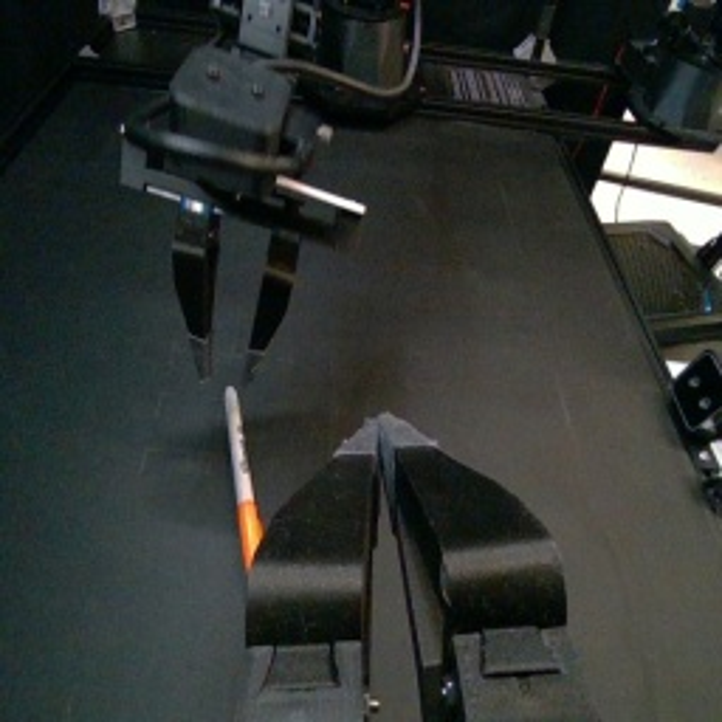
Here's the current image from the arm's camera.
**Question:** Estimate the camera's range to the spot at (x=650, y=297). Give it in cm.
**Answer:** 79.7 cm or so.

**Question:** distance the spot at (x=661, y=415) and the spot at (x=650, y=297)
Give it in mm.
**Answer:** Close to 467 mm.

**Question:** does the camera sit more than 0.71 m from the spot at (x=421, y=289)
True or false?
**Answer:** false

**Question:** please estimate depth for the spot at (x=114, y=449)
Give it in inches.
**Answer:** That's 13.9 in.

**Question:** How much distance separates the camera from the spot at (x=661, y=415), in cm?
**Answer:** The spot at (x=661, y=415) sits about 41.8 cm away.

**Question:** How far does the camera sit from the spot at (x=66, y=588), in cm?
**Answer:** 29.7 cm, roughly.

